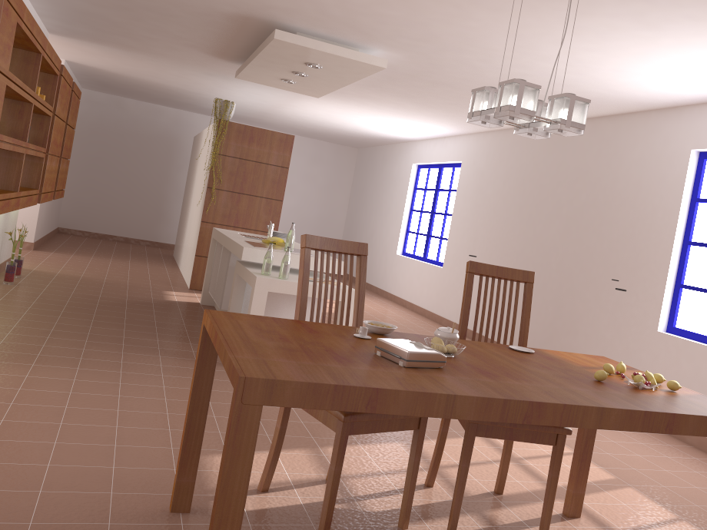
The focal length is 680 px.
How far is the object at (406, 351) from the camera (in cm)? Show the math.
Edges: (375, 347), (446, 359)
Physical span ≈ 23.3 cm
Span in the image = √((446 - 375)² + (359 - 347)²) = 72 px
Depth = focal length · physical span / span in the image = 680 · 23.3 / 72 = 220.1 cm
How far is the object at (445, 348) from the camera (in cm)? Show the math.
Edges: (423, 341), (463, 351)
Physical span ≈ 14.4 cm
Span in the image = √((463 - 423)² + (351 - 341)²) = 41 px
Depth = focal length · physical span / span in the image = 680 · 14.4 / 41 = 238.8 cm
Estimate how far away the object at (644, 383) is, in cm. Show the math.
Edges: (630, 377), (656, 390)
Physical span ≈ 10.5 cm
Span in the image = √((656 - 630)² + (390 - 377)²) = 29 px
Depth = focal length · physical span / span in the image = 680 · 10.5 / 29 = 246.2 cm
